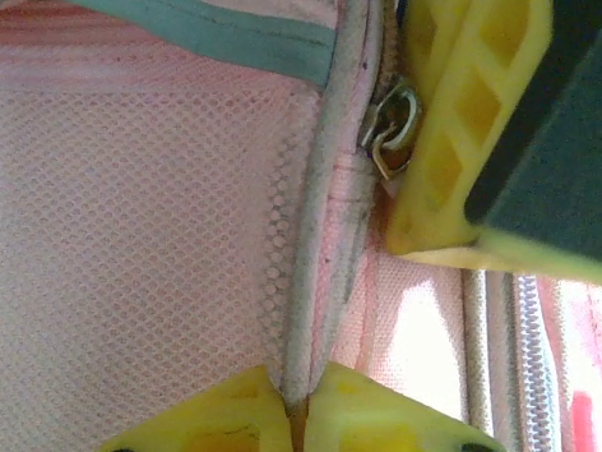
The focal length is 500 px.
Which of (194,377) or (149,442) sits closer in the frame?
(149,442)

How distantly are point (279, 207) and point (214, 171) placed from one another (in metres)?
0.02

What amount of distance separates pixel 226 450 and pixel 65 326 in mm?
48

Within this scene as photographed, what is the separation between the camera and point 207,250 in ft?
0.30

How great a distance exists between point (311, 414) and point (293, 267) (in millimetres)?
21

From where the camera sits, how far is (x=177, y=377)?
9.4 centimetres

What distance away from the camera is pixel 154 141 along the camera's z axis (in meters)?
0.09

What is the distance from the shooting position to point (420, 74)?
3.28 inches

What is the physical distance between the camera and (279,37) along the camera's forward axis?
0.251 ft

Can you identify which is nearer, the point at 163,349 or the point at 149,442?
the point at 149,442

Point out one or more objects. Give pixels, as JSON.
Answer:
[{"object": "mesh inner pocket", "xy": [95, 273]}]

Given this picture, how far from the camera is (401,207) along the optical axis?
87 millimetres

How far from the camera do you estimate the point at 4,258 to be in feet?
0.34

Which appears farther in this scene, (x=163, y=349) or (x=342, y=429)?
(x=163, y=349)

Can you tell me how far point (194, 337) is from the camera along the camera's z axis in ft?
0.30

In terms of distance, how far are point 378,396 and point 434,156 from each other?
38 millimetres

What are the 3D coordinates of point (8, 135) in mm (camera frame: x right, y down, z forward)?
(-61, -19, 101)

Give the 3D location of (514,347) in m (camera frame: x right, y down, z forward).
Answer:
(0.041, 0.024, 0.097)
